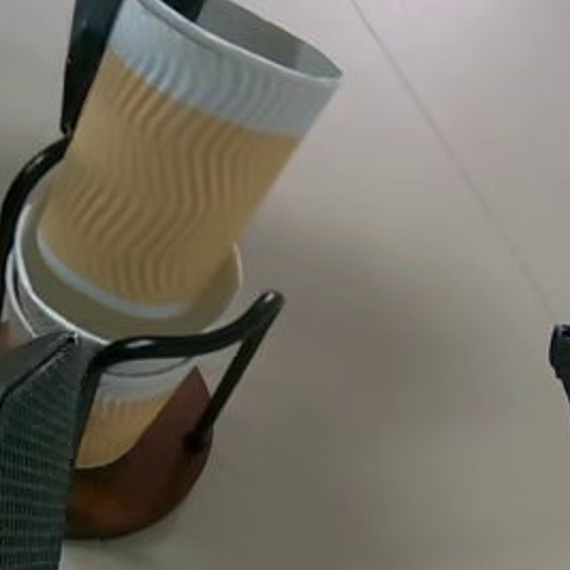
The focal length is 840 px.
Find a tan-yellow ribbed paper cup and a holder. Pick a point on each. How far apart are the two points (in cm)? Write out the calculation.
Tan-yellow ribbed paper cup: at (197, 114), depth ≈ 21.4 cm
Holder: at (120, 498), depth ≈ 32.3 cm
Difference in the image plane ≈ 13.4 cm
Depth difference = 32.3 − 21.4 = 10.9 cm
Straight-line distance = √(difference in the image plane² + depth difference²) = √(13.4² + 10.9²) = 17.3 cm
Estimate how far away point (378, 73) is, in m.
0.571
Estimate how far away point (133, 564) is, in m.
0.317
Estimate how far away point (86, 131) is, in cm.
23.5
